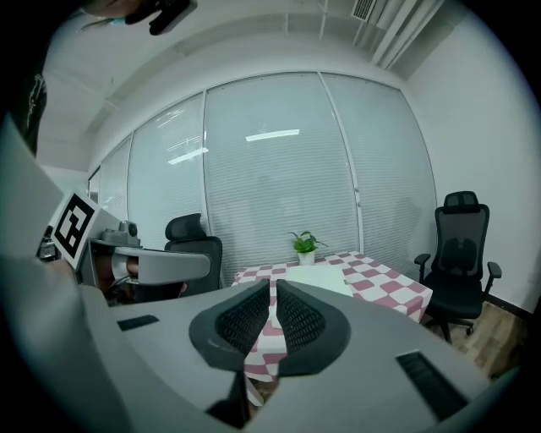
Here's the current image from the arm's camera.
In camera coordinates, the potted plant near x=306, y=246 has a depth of 72.9 centimetres.
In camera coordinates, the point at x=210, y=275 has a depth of 74.2 centimetres.
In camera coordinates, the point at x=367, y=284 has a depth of 42.4 centimetres.
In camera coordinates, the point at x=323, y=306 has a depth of 6.0 centimetres.
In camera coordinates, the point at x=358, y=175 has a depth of 82.1 centimetres.
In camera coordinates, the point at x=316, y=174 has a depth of 85.5 centimetres.
